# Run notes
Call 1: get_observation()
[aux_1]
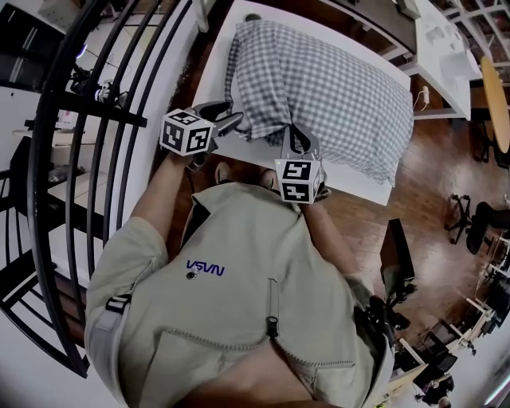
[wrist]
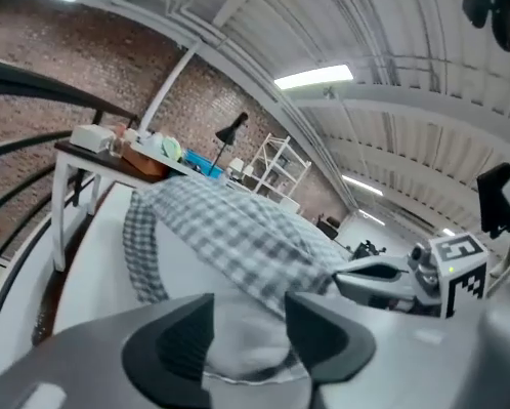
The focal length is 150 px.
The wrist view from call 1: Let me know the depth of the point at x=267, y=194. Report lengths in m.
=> about 3.98 m
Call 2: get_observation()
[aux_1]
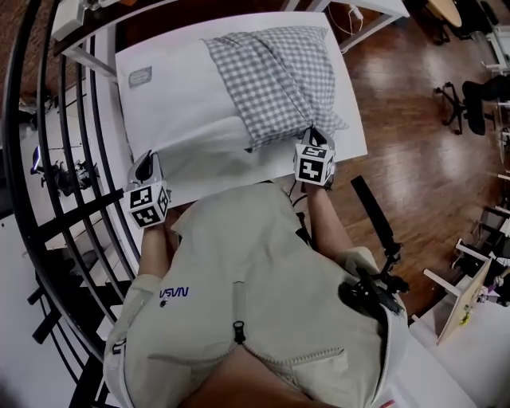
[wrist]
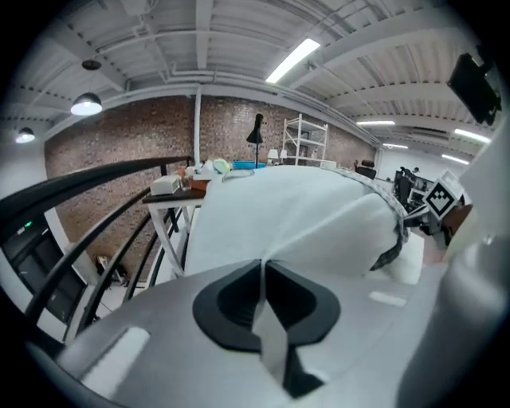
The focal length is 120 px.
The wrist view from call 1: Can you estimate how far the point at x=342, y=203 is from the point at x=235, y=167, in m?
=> about 5.61 m
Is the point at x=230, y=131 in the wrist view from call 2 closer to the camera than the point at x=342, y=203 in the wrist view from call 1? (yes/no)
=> yes
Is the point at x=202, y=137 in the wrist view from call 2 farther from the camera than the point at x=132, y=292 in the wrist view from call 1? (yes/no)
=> yes
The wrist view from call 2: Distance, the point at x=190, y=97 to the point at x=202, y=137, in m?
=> about 0.97 m
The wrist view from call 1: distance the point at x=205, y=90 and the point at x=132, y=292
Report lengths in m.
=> about 3.09 m
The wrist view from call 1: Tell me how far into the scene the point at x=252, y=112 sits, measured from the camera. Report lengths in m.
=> about 2.91 m
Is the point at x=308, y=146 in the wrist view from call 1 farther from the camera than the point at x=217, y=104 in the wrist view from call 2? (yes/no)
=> yes
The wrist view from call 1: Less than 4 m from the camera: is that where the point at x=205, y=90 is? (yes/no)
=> yes
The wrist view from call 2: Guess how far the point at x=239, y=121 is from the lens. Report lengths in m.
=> about 2.49 m
